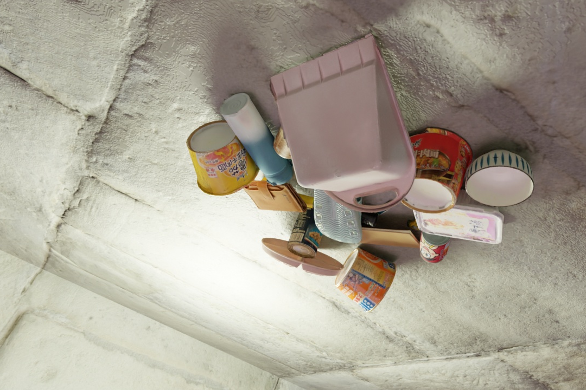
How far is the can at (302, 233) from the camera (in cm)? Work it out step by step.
Edges: (312, 208), (295, 255)
Physical size across the view ≈ 12.1 cm
Apparent size = √((312 - 295)² + (255 - 208)²) = 50 px
Focal length ≈ 500 px
Depth = focal length · physical size / apparent size = 500 · 12.1 / 50 = 121.0 cm
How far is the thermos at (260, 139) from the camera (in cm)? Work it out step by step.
Edges: (228, 97), (288, 182)
Physical size across the view ≈ 21.3 cm
Apparent size = √((288 - 228)² + (182 - 97)²) = 104 px
Depth = focal length · physical size / apparent size = 500 · 21.3 / 104 = 102.4 cm
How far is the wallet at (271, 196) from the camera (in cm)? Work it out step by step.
Edges: (244, 187), (306, 209)
Physical size across the view ≈ 15.1 cm
Apparent size = √((306 - 244)² + (209 - 187)²) = 66 px
Depth = focal length · physical size / apparent size = 500 · 15.1 / 66 = 114.4 cm
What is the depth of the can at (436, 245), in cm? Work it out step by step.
Edges: (434, 234), (434, 263)
Physical size across the view ≈ 6.6 cm
Apparent size = 263 - 234 = 29 px
Depth = focal length · physical size / apparent size = 500 · 6.6 / 29 = 113.8 cm
